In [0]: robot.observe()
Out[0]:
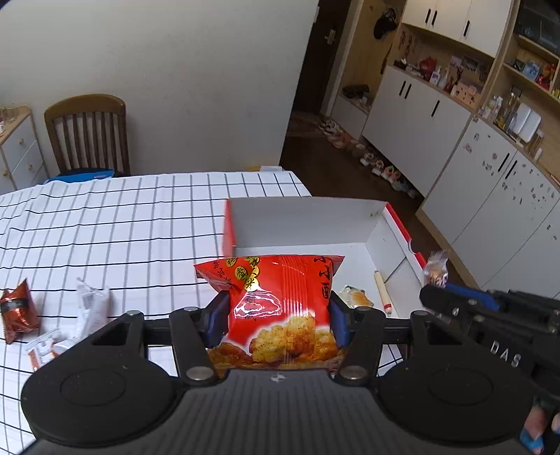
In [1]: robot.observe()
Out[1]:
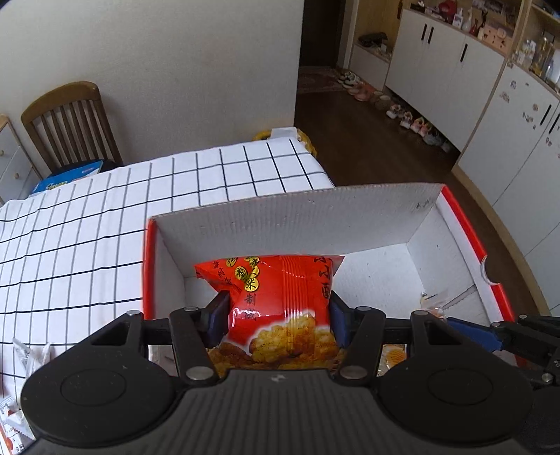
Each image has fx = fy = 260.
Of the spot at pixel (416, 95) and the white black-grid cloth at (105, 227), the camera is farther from the spot at pixel (416, 95).
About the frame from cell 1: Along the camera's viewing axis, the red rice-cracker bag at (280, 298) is 0.4 ft out.
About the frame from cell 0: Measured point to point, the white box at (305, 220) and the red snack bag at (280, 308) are 0.9 ft apart.
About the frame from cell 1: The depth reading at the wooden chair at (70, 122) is 2.2 ft.
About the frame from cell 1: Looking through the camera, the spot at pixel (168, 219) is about 0.6 ft away.
